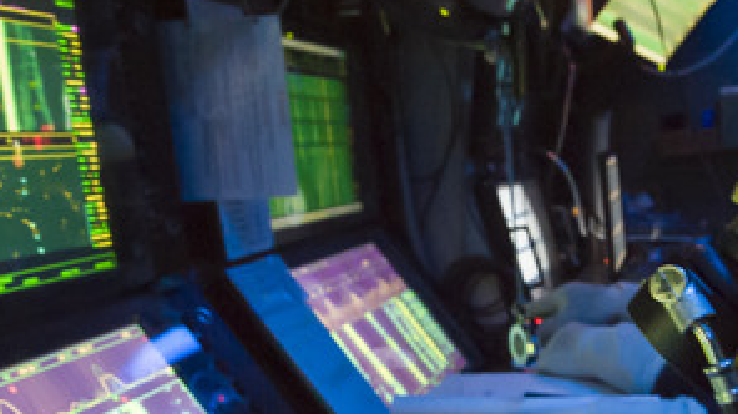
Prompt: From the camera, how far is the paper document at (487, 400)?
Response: 30.2 inches

